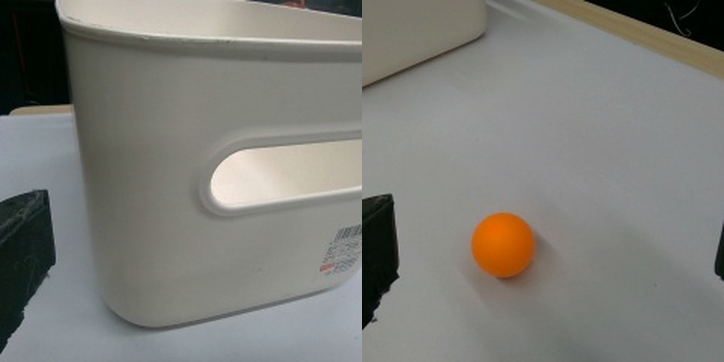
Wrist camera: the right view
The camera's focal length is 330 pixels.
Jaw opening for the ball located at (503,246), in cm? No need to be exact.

around 4 centimeters

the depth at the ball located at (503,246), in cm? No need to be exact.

around 20 centimeters

